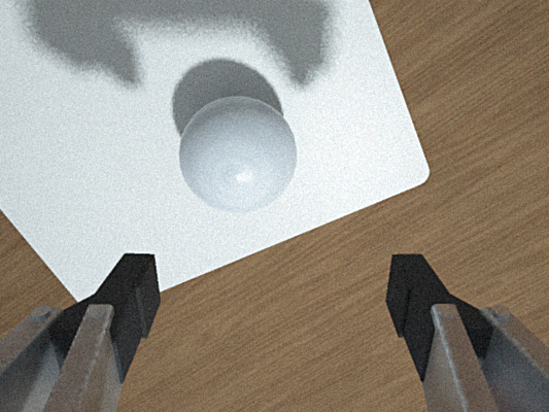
**Question:** Is the ball at [238, 155] within 0.05 m of the gripper's line of approach?
A) No
B) Yes
**Answer:** B

**Question:** What do the fingertips have to move, sideways, up/down and forward/back, to reach the spot at pixel [326, 35]?
A) 0.031 m to the right, 0.070 m up, 0.133 m forward
B) 0.031 m to the left, 0.070 m up, 0.133 m forward
C) 0.031 m to the left, 0.070 m down, 0.133 m forward
D) 0.031 m to the right, 0.070 m down, 0.133 m forward
**Answer:** A

**Question:** Relative to the gripper, how far over to the left or right is the spot at pixel [226, 267]?
A) 0.037 m to the right
B) 0.037 m to the left
**Answer:** B

**Question:** Is the ball at [238, 155] still farther away than 0.04 m along the line the tool tip is pointing?
A) No
B) Yes
**Answer:** B

**Question:** Work out how far the gripper fingertips are from the spot at pixel [500, 202].
A) 0.211 m
B) 0.062 m
C) 0.094 m
D) 0.140 m
**Answer:** A

**Question:** If the hand keeps moving straight where it points, how far until the fingertips are level with the spot at pixel [226, 267]?
A) 0.260 m
B) 0.130 m
**Answer:** B

